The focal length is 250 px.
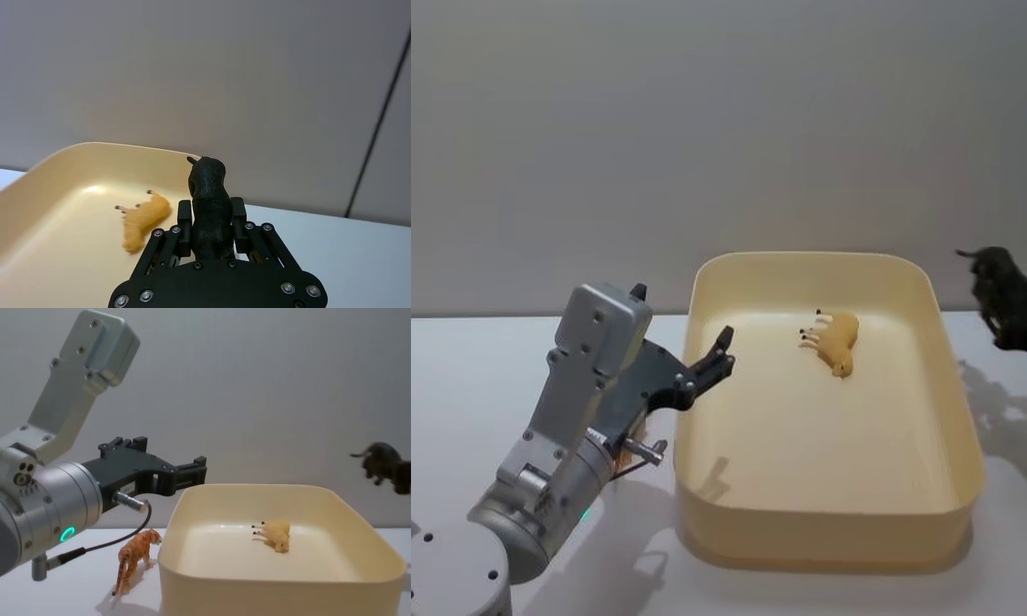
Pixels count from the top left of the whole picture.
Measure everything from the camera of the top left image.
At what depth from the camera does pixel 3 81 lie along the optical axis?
0.36 meters

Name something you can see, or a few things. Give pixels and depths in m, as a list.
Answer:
- toy animal [208, 193]: 0.162 m

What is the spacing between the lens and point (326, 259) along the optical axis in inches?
11.44

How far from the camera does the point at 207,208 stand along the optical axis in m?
0.16

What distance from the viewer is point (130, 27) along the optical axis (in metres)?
0.28

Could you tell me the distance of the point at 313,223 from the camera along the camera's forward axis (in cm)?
33.0

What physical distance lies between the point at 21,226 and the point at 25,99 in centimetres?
18.6

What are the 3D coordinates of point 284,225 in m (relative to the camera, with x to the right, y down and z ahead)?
(0.102, 0.094, 0.329)

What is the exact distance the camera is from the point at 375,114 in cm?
26.4

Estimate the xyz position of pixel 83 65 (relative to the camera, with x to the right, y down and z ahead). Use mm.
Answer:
(-156, -112, 317)

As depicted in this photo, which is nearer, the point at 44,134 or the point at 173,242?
the point at 173,242

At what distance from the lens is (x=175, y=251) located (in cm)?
13.9

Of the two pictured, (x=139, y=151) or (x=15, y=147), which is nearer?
(x=139, y=151)

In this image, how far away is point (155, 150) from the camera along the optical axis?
0.35 m

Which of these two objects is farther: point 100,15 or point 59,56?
point 59,56

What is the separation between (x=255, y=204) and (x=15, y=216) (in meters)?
0.32

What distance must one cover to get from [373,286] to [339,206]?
10.3 centimetres

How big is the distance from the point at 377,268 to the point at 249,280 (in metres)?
0.26
